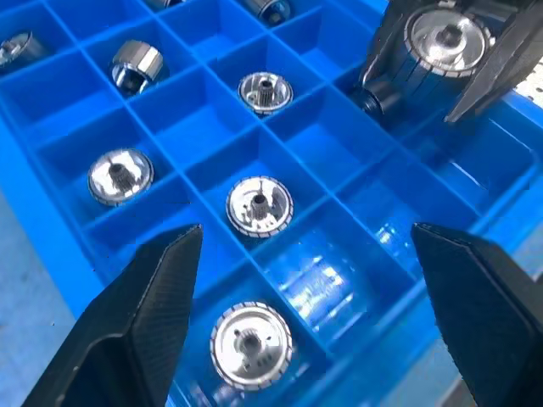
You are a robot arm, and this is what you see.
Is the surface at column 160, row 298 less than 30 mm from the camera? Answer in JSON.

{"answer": false}

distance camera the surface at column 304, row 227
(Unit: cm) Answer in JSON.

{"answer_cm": 18}

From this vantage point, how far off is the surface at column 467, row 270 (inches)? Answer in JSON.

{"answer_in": 3}

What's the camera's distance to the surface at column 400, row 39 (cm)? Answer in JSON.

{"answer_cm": 14}

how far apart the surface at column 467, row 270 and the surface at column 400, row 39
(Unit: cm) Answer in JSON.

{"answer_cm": 11}

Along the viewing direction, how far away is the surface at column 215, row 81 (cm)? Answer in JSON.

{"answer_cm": 20}

